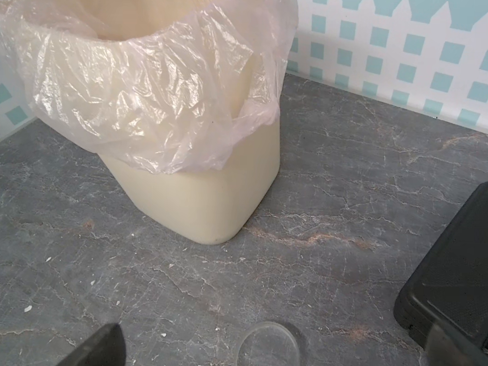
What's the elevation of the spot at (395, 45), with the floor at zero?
~8.0cm
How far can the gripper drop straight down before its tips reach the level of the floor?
~24.3cm
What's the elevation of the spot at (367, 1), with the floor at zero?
~14.0cm
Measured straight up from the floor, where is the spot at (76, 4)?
~24.3cm
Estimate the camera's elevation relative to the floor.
~34.7cm
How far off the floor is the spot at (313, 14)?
~10.3cm
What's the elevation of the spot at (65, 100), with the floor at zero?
~23.6cm
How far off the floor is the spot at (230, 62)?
~24.5cm
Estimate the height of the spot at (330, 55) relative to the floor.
~3.6cm
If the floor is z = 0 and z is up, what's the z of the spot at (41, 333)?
~0.0cm
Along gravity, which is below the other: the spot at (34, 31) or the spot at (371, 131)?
The spot at (371, 131)
